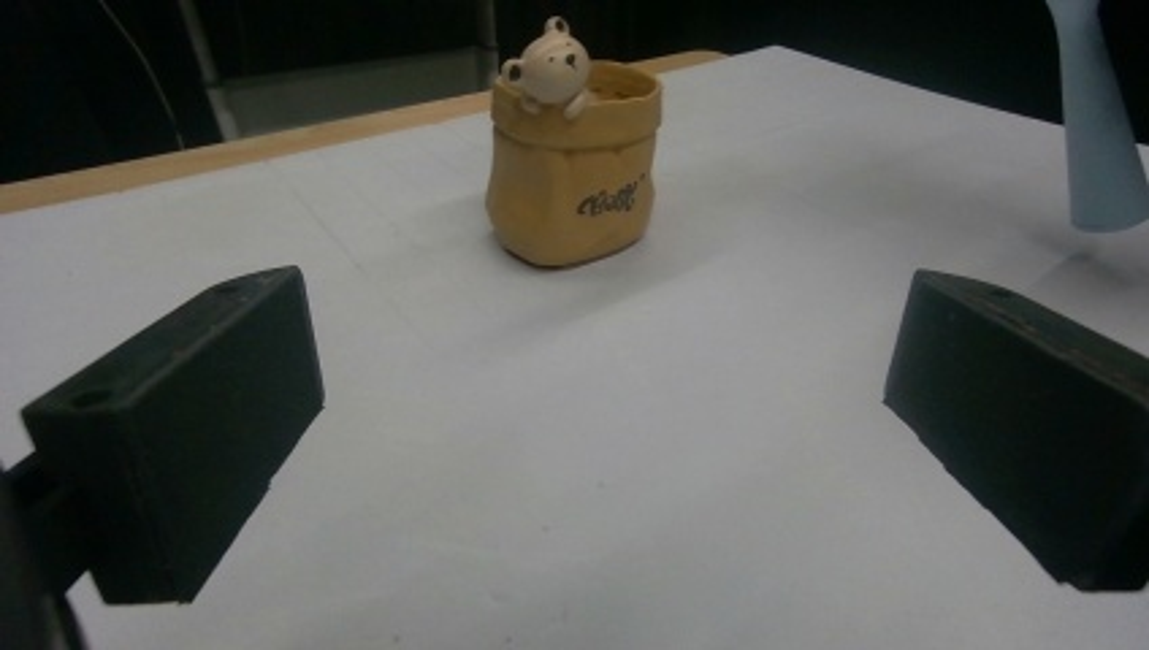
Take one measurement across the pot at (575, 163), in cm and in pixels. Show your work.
Real size ≈ 7.3 cm
Opposite edges: (493, 160), (650, 169)
Apparent size = √((650 - 493)² + (169 - 160)²) = 157 px
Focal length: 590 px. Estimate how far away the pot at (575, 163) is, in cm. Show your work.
Distance = focal length × real size / apparent size = 590 × 7.3 / 157 = 27.4 cm
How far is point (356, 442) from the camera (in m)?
0.199
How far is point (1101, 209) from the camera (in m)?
0.270
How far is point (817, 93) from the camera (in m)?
0.509
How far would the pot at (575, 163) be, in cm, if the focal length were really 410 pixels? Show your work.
Distance = focal length × real size / apparent size = 410 × 7.3 / 157 = 19.1 cm
